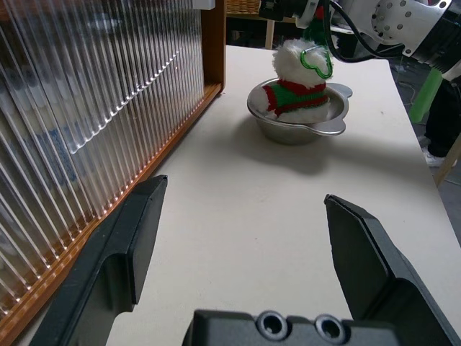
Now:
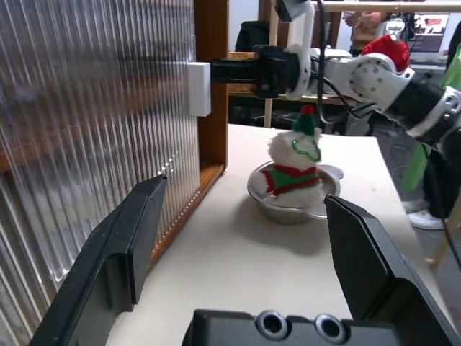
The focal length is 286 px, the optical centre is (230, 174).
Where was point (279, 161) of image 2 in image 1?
[284, 76]
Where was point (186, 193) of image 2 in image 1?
[181, 109]
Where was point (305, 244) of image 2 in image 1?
[308, 164]
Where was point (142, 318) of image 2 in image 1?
hidden
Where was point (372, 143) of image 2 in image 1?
[382, 67]
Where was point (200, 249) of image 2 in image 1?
[196, 167]
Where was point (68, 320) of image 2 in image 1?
on the gripper
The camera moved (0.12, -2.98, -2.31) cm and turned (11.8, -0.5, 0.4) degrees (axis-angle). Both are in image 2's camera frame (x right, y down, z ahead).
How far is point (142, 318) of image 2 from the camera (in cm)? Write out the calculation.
Same point in image 1: hidden, so can't triangulate
Depth by eye ≈ 24.5 cm
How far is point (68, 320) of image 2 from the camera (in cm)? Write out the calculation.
Same point in image 1: it moves with the camera, so can't triangulate
Depth by eye ≈ 5.5 cm
